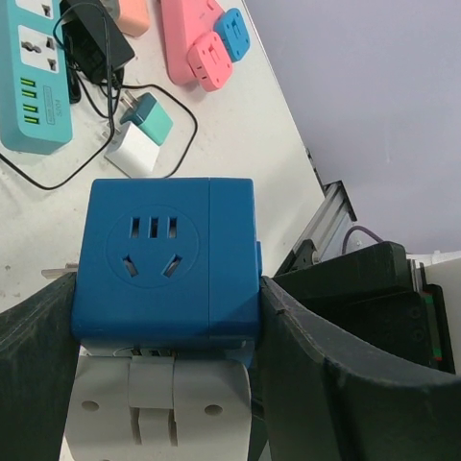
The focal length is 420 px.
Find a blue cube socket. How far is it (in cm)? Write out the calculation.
Position in the image: (165, 293)
Edge pixels: (80, 264), (260, 264)
Apparent size = 260 - 80 = 180 px
Physical size: about 5.8 cm
Depth = focal length * physical size / apparent size = 420 * 5.8 / 180 = 13.5 cm
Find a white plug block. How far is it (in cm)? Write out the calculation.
Position in the image: (132, 154)
Edge pixels: (114, 137), (153, 167)
Apparent size = sqrt((153 - 114)^2 + (167 - 137)^2) = 49 px
Physical size: about 4.7 cm
Depth = focal length * physical size / apparent size = 420 * 4.7 / 49 = 40.3 cm
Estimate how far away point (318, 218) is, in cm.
74.2
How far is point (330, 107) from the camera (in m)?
0.761
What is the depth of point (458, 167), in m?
0.700
